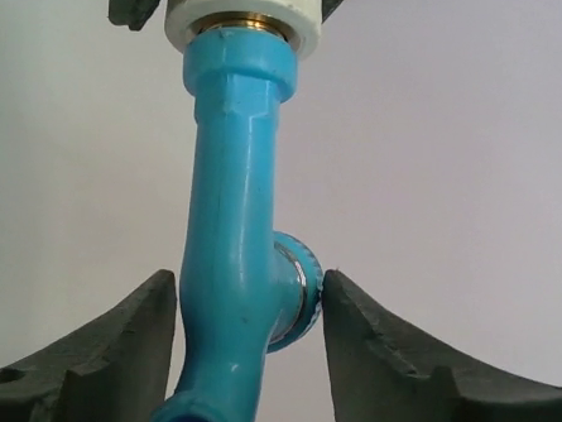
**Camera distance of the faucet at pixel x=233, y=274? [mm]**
101 millimetres

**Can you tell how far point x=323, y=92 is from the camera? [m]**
0.856 metres

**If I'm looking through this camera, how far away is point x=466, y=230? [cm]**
73.6 centimetres

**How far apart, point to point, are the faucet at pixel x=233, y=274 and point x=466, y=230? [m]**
0.695 metres

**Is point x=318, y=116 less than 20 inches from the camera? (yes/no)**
no

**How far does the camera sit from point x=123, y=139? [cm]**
52.9 centimetres

